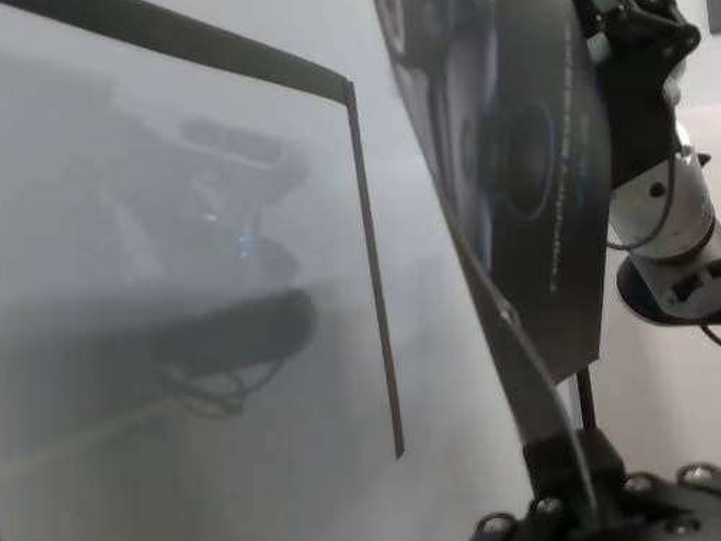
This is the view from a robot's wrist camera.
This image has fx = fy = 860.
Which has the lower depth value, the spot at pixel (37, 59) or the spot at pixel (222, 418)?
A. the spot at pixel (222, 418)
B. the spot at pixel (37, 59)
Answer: B.
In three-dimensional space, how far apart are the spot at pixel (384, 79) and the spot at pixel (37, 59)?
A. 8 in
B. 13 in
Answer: B.
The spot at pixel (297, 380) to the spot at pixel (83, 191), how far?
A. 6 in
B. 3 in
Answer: A.
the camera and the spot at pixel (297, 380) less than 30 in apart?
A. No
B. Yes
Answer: B.
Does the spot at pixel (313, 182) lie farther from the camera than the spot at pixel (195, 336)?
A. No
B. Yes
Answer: B.
